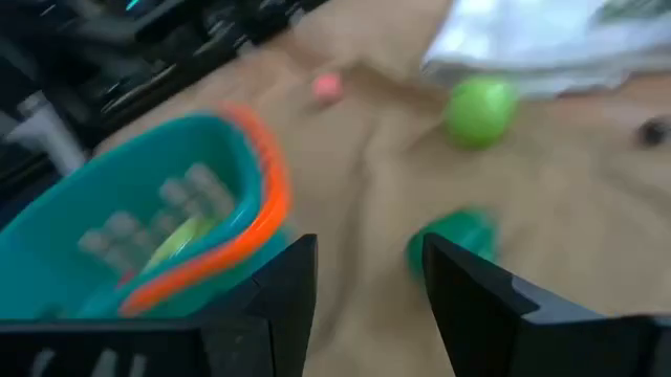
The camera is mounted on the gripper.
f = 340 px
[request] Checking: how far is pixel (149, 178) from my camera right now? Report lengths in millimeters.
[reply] 284mm
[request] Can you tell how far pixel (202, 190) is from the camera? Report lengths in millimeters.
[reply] 302mm
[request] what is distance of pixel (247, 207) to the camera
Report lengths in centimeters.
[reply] 17.6cm
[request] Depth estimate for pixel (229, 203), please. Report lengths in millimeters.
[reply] 311mm
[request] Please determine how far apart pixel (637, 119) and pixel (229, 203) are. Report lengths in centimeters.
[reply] 32.3cm
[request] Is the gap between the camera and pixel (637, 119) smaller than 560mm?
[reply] yes
